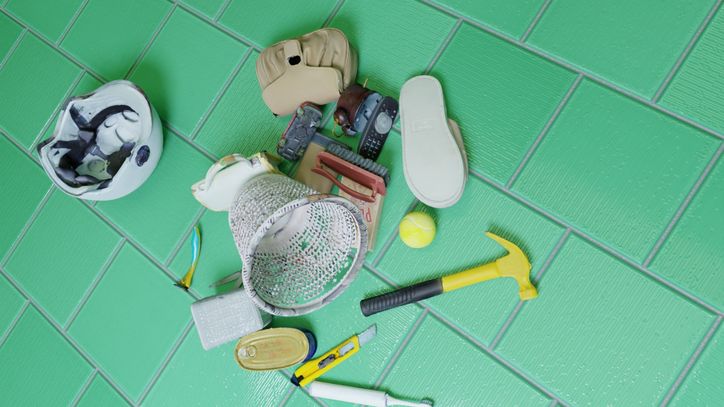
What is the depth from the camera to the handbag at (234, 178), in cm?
97.8
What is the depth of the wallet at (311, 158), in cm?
101.4
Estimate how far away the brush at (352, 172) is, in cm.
94.5
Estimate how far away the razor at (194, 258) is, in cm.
105.8
